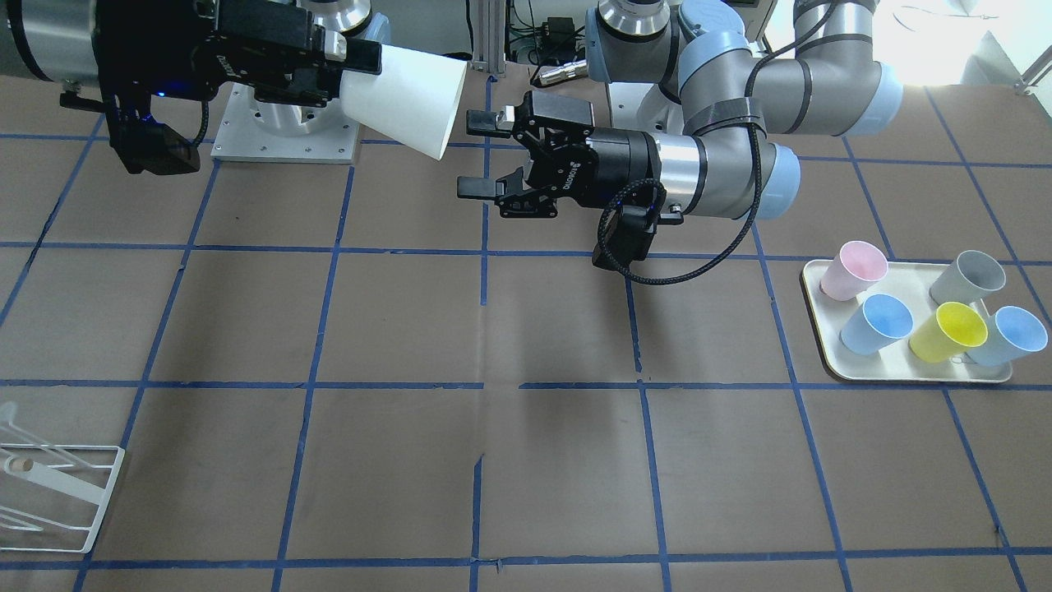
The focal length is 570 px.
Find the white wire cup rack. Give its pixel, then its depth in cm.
(26, 471), 60.9 cm
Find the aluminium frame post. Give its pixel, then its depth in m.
(488, 15), 1.085 m
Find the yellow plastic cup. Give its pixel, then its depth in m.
(955, 329), 0.884 m
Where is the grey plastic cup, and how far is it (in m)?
(975, 275), 0.932 m
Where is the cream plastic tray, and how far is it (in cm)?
(874, 318), 89.5 cm
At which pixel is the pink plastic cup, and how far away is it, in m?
(858, 265), 0.939 m
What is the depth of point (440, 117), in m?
0.423
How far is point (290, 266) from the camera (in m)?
0.941
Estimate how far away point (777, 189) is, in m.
0.542
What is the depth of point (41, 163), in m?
1.020
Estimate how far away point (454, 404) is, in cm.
83.6
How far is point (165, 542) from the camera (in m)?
0.723
